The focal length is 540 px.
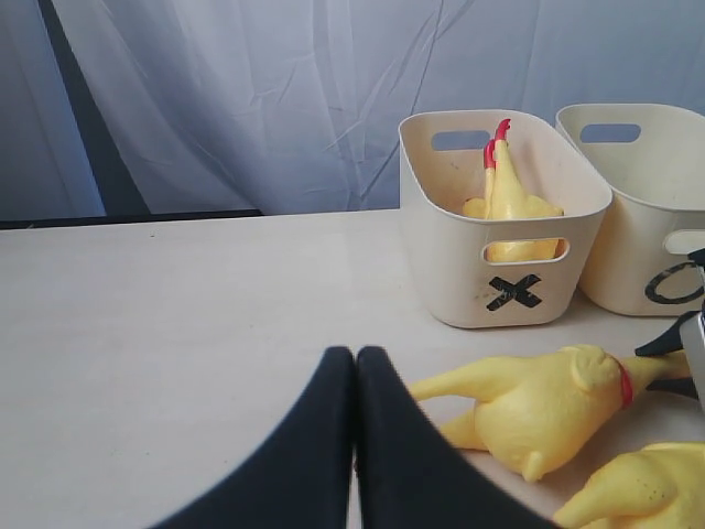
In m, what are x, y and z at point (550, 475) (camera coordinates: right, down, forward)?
(0.157, 0.185, 0.430)

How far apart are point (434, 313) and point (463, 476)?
508 millimetres

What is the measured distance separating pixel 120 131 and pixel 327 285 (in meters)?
0.530

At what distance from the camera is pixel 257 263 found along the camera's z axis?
654 mm

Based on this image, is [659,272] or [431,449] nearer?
[431,449]

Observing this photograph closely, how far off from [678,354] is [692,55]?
559mm

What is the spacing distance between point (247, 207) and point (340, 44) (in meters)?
0.387

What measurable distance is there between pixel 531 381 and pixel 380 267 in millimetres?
280

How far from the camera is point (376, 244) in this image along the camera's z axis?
687 millimetres

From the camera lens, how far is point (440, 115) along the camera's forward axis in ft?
2.186

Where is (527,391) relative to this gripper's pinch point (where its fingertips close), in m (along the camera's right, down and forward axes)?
(0.124, 0.077, 0.271)

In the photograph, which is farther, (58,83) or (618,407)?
(58,83)

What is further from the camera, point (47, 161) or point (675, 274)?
point (47, 161)

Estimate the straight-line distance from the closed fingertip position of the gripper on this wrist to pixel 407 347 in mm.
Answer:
434

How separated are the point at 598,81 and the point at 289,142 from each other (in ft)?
1.568

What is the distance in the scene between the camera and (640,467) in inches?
13.63

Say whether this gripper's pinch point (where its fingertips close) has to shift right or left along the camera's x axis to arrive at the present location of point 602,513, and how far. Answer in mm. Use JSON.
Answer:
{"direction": "right", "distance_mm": 150}

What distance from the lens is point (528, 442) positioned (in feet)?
1.248

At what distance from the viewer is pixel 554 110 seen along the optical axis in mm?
841

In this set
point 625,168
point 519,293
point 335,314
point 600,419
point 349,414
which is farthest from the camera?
point 625,168

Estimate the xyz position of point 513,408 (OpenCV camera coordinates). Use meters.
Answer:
(0.116, 0.120, 0.390)

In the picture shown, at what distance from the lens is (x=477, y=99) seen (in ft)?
2.684

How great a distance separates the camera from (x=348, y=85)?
2.612 feet

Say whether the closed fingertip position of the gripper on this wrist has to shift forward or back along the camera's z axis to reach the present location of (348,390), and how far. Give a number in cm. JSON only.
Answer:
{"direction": "back", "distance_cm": 2.5}

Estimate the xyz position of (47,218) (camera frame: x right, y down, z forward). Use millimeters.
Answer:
(-615, -43, 1111)

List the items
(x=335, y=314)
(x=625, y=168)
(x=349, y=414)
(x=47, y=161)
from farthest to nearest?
(x=47, y=161) > (x=625, y=168) > (x=335, y=314) > (x=349, y=414)

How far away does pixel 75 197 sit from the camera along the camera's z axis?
43.42 inches
